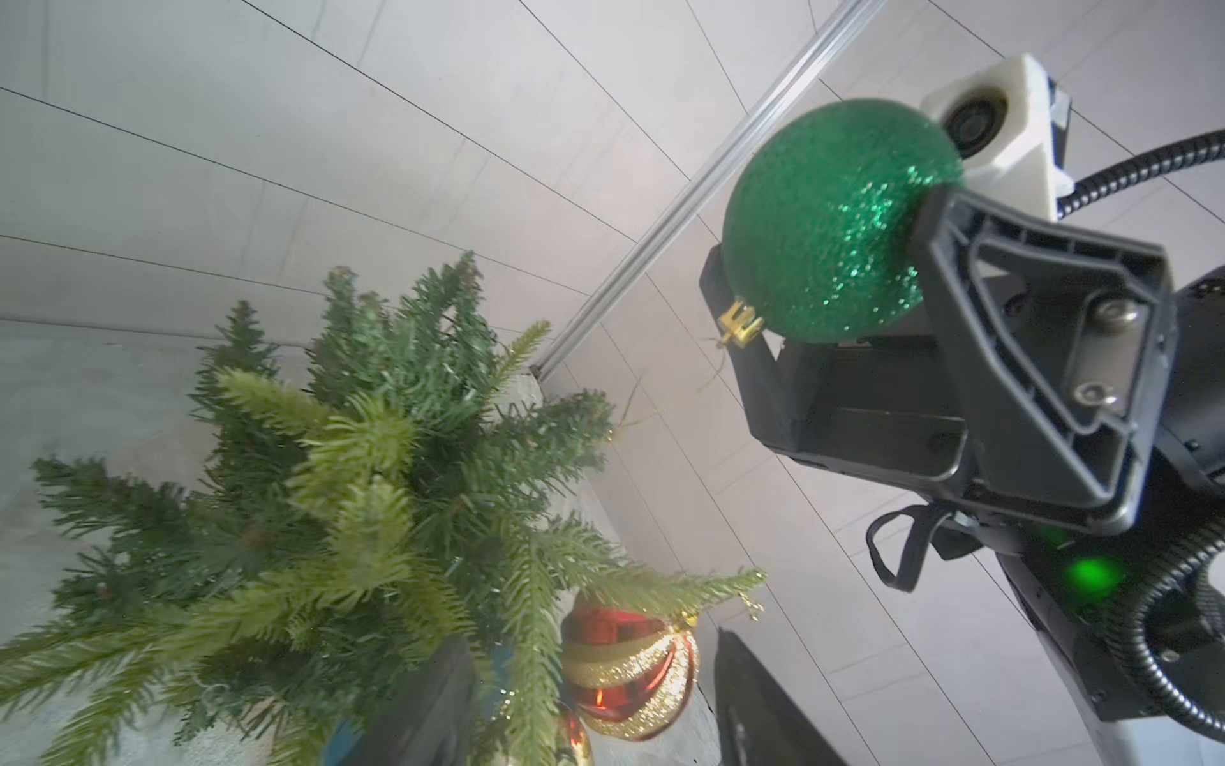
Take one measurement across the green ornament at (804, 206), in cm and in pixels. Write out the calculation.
Real span ≈ 4.2 cm
Edges: (736, 184), (906, 241)
Span in the image = √((906 − 736)² + (241 − 184)²) = 179 px
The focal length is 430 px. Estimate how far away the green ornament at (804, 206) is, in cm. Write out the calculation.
Depth = focal length × real span ÷ span in the image = 430 × 4.2 ÷ 179 = 10.1 cm
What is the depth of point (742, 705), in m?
0.07
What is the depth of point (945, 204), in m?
0.09
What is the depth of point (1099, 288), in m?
0.12
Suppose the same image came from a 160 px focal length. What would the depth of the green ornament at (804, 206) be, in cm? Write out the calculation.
Depth = focal length × real span ÷ span in the image = 160 × 4.2 ÷ 179 = 3.8 cm
